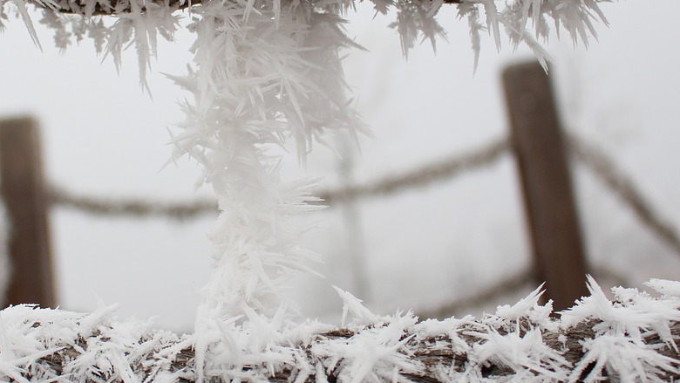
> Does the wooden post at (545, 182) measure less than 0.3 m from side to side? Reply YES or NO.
YES
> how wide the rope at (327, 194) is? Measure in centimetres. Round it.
My estimate is 3 cm.
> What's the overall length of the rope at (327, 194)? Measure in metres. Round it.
around 1.53 m
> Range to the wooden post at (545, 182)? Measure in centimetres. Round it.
Its depth is about 257 cm.
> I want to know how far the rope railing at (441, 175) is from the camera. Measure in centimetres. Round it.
About 273 cm from the camera.
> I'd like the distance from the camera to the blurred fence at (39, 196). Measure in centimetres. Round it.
I'd estimate 267 cm.
